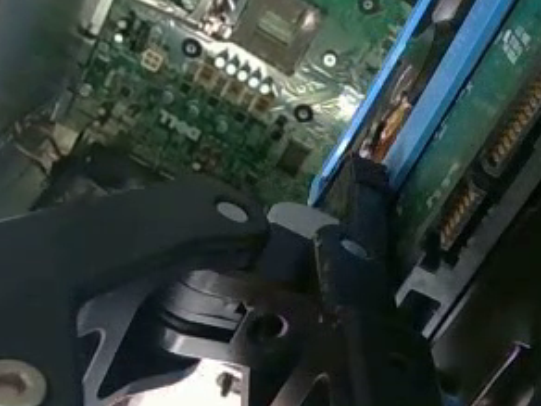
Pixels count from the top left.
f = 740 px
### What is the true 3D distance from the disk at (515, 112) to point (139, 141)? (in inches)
I'd say 15.0 in.

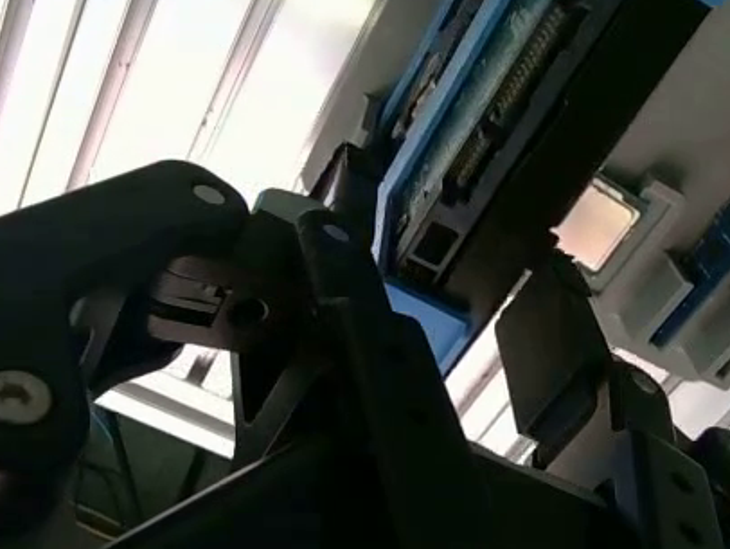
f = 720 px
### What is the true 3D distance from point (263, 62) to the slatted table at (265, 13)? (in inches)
I'd say 0.7 in.

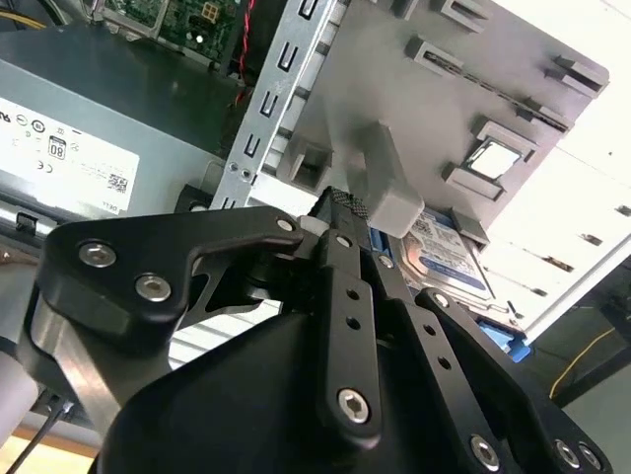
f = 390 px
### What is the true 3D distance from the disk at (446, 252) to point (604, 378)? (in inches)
I'd say 73.6 in.

